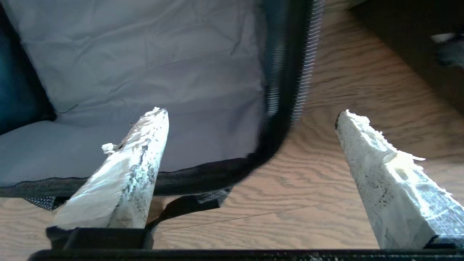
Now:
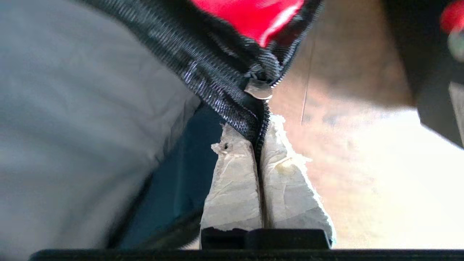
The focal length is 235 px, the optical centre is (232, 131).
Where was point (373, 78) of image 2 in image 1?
[440, 137]
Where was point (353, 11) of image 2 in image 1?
[391, 85]
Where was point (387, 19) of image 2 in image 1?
[432, 82]
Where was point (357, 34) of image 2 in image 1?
[403, 103]
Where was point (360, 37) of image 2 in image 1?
[407, 104]
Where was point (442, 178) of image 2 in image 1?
out of view
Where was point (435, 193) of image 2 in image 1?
out of view
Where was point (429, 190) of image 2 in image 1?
out of view
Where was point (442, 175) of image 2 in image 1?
out of view
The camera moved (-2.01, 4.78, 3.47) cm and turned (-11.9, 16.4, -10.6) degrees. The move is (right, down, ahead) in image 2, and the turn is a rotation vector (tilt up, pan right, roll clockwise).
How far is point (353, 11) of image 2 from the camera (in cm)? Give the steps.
Match in image 1: (391, 85)
Lens distortion: small
Corrected for the turn = (391, 85) rotated by (11.9, -16.4, 10.6) degrees = (321, 64)
Shift in y = 64 - 11 = 53 px
Pixels from centre = 64 - 131 = -67 px
Depth = (focal length · move down - pixels from centre · move ahead) / shift = (235 · 4.78 - (-67) · 3.47) / 53 = (1123.3 - (-232.49)) / 53 = 1355.79 / 53 = 25.6 cm
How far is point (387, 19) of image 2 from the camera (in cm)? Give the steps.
Match in image 1: (432, 82)
Lens distortion: small
Corrected for the turn = (432, 82) rotated by (11.9, -16.4, 10.6) degrees = (351, 70)
Shift in y = 70 - 19 = 51 px
Pixels from centre = 70 - 131 = -61 px
Depth = (focal length · move down - pixels from centre · move ahead) / shift = (235 · 4.78 - (-61) · 3.47) / 51 = (1123.3 - (-211.67)) / 51 = 1334.97 / 51 = 26.2 cm
